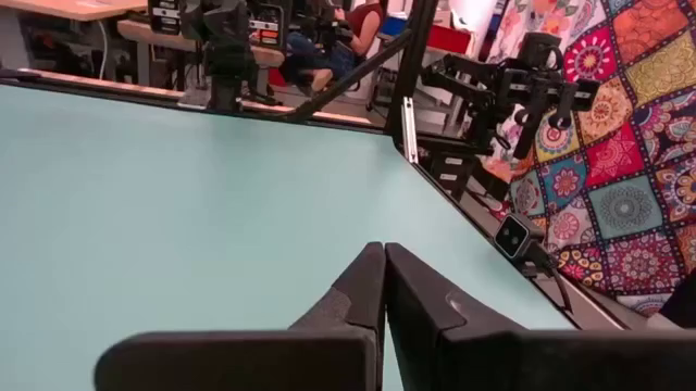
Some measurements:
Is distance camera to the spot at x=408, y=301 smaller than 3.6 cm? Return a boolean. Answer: false
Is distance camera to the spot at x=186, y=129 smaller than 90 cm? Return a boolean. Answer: true
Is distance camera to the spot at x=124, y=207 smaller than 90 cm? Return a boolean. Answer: true
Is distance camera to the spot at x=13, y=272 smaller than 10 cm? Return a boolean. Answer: false
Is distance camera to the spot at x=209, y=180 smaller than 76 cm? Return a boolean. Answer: true
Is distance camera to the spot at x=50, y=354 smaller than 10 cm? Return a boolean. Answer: false
